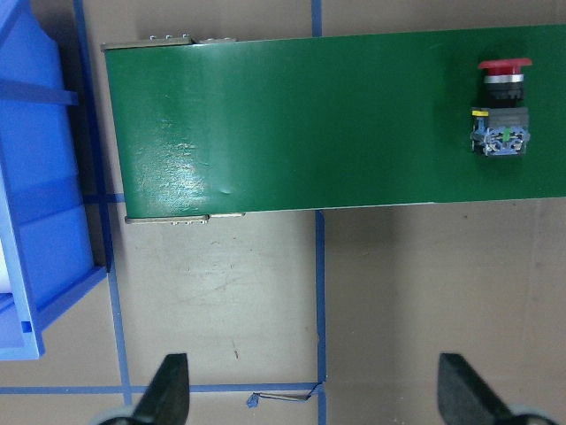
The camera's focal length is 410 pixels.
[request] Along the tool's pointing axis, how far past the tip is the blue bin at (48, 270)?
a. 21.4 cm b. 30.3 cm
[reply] a
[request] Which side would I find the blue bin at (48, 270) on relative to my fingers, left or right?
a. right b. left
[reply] b
